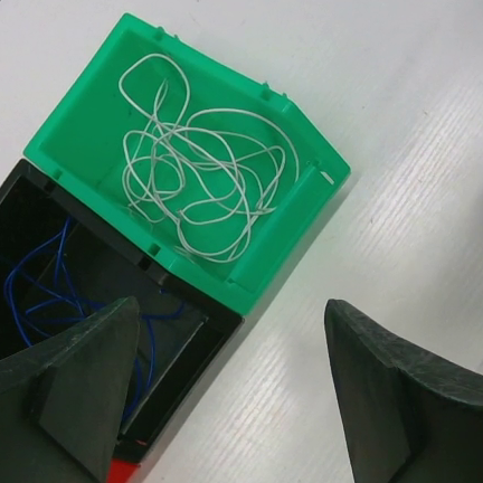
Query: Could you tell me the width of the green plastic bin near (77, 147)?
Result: 11.9 centimetres
